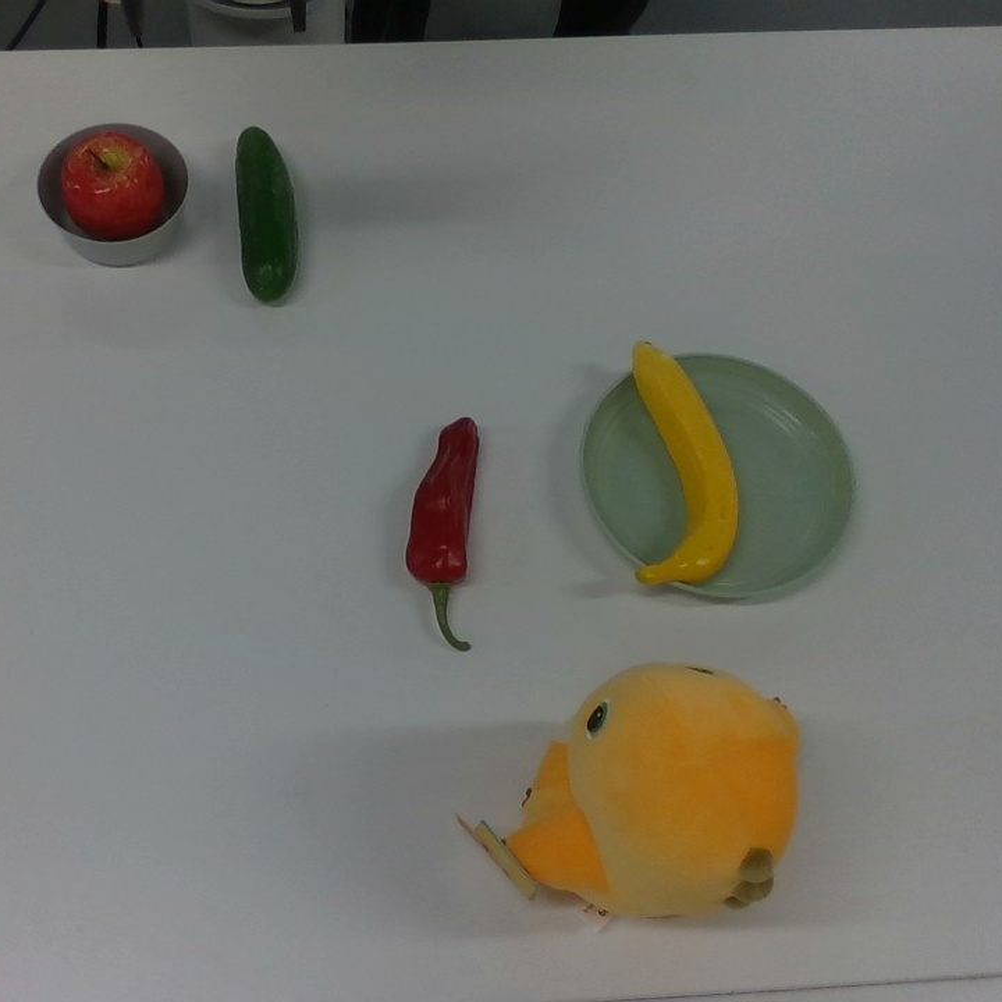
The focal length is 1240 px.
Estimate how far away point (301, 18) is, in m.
0.698
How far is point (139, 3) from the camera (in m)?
0.705
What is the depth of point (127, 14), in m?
0.693
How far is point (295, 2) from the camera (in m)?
0.685
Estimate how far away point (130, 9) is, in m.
0.688
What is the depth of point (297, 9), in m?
0.689
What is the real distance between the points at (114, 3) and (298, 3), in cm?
10.2
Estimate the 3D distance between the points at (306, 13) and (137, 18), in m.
0.096
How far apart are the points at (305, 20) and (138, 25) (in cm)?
9.5
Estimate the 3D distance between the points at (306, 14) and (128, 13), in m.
0.099
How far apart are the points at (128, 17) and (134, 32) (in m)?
0.012
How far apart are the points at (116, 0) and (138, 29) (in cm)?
2.4
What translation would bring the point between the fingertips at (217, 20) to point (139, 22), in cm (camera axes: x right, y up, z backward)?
-4.3, -0.5, 0.9
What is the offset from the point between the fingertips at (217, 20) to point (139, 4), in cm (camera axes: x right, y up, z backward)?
-4.3, 0.5, 0.8
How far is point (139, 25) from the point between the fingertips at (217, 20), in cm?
4.5
